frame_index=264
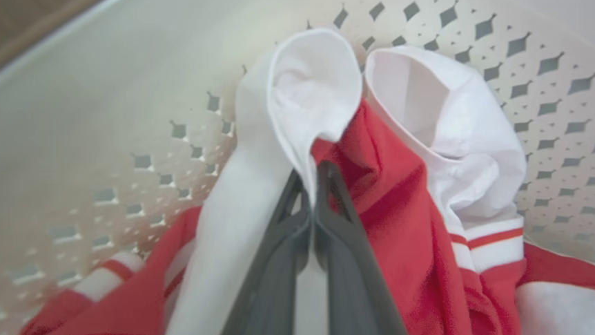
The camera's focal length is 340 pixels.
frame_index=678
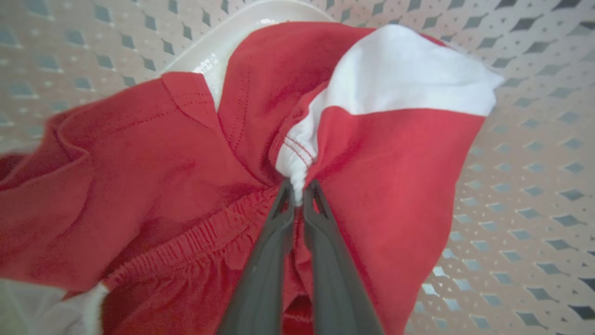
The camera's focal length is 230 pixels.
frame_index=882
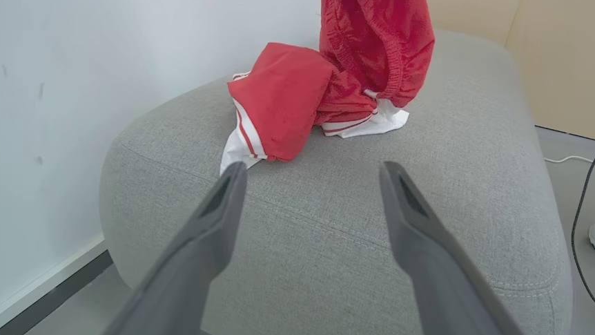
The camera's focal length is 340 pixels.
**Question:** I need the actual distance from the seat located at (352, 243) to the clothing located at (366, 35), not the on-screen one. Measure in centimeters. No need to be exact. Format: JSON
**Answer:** {"answer_cm": 21}

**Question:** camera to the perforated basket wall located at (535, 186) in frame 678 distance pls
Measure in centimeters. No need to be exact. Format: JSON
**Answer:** {"answer_cm": 12}

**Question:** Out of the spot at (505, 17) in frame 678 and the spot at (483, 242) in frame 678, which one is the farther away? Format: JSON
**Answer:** {"answer": "spot at (483, 242) in frame 678"}

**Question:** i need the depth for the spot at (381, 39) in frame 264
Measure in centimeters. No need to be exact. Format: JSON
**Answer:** {"answer_cm": 14}

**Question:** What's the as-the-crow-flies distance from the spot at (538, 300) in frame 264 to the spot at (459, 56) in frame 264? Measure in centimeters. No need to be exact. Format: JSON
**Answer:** {"answer_cm": 11}

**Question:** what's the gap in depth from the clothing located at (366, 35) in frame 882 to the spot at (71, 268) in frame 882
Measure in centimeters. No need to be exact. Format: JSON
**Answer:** {"answer_cm": 23}

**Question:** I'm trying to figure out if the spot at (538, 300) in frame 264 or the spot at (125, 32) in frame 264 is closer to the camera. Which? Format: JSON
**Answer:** {"answer": "spot at (125, 32) in frame 264"}

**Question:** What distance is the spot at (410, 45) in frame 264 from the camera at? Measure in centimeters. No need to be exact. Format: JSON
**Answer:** {"answer_cm": 14}

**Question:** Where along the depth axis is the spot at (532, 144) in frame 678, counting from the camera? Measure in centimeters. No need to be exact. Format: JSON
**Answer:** {"answer_cm": 12}

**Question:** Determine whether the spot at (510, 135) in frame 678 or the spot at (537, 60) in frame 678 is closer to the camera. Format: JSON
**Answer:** {"answer": "spot at (537, 60) in frame 678"}

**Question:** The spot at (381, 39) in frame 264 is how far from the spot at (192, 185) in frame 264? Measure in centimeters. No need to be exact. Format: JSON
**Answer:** {"answer_cm": 10}

